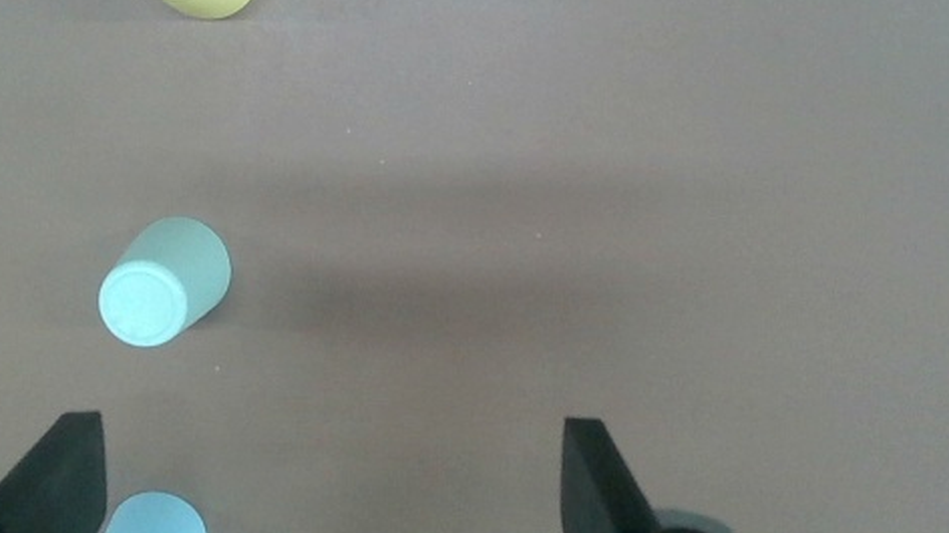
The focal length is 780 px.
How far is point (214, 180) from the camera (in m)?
0.557
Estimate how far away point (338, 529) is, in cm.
59.4
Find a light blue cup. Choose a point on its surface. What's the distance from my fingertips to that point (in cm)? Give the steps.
Where the fingertips would meet: pixel (341, 435), depth ≈ 16.4 cm
Light blue cup: pixel (171, 278), depth ≈ 48.2 cm
Forward = object depth − fingertip depth = 48.2 − 16.4 = 31.8 cm
Right of the fingertips ≈ -12.6 cm
Down from the fingertips ≈ 1.9 cm
Total distance = √(forward² + right² + down²) = √(31.8² + (-12.6)² + 1.9²) = 34.3 cm
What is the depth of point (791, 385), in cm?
57.1
